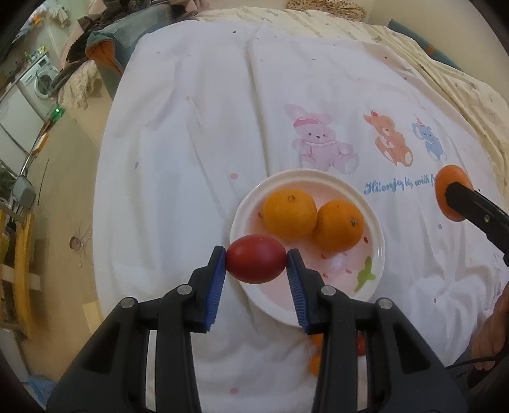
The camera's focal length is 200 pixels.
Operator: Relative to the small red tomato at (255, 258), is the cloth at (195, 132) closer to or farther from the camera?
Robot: Farther
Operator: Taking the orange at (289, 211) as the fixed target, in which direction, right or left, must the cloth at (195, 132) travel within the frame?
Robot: Right
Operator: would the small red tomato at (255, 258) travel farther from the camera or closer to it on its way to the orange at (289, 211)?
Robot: Farther
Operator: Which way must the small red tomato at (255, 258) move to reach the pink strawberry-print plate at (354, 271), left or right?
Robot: Right
